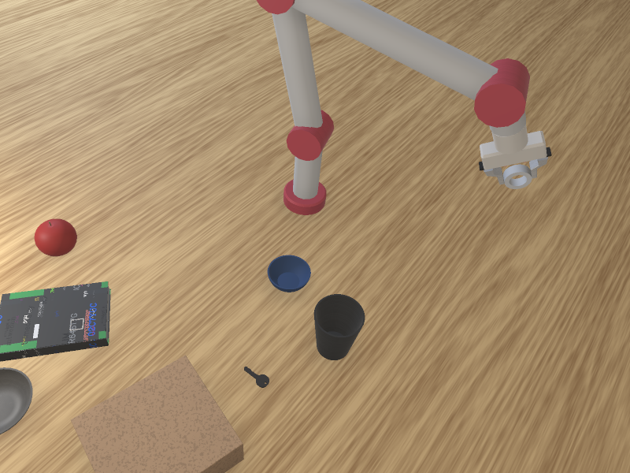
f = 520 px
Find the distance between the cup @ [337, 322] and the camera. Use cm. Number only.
99.4

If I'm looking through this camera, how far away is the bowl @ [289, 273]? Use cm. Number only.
109.7

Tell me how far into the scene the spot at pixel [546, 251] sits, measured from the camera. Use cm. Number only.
120.6

